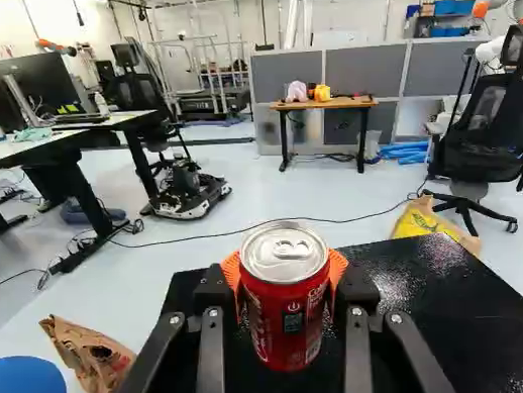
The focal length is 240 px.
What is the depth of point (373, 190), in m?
2.29
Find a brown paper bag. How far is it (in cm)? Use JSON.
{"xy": [99, 360], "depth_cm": 75.7}
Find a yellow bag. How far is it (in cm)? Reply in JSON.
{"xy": [418, 220], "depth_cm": 144.8}
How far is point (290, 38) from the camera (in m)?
2.77
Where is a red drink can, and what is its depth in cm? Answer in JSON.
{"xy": [284, 256], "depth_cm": 15.1}
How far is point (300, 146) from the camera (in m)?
3.06
